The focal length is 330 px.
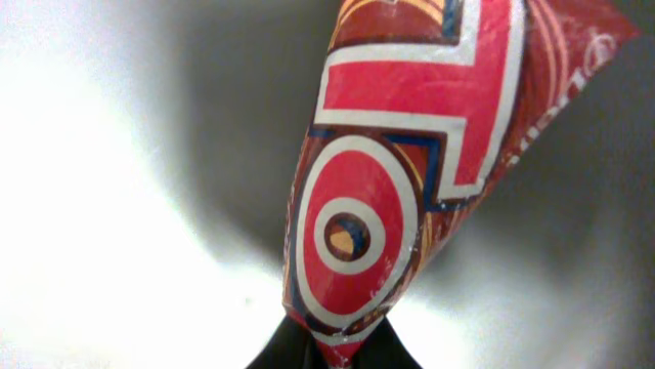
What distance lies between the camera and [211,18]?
0.10 m

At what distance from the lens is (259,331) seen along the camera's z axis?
0.449 feet

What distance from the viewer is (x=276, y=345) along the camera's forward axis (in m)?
0.06

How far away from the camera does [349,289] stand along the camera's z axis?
66 millimetres

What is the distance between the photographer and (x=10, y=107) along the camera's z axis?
0.363ft

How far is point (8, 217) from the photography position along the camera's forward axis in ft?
0.41

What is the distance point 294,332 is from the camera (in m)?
0.07
